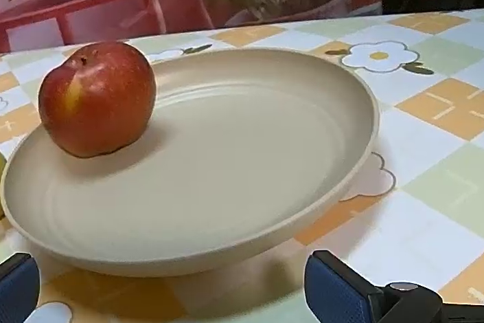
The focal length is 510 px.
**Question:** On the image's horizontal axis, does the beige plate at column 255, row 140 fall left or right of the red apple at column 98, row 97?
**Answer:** right

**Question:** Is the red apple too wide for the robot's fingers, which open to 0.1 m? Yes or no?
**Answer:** no

